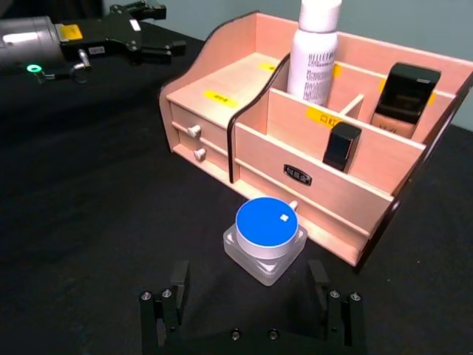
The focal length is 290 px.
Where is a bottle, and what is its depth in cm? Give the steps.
Position in the image: (314, 44)
Edges: (292, 46), (335, 53)
Apparent size = √((335 - 292)² + (53 - 46)²) = 44 px
Actual size ≈ 4.0 cm
Distance = focal length × actual size / apparent size = 290 × 4.0 / 44 = 26.4 cm
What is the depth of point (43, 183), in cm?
36.8
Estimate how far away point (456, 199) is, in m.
0.330
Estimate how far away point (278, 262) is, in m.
0.246
